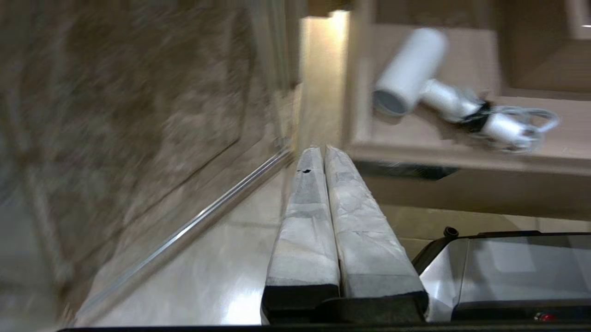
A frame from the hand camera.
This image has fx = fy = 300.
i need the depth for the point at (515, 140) 40.4 centimetres
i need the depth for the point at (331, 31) 80.6 centimetres
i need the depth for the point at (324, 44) 79.7 centimetres
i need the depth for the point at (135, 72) 76.6 centimetres
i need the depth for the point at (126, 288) 62.5 centimetres
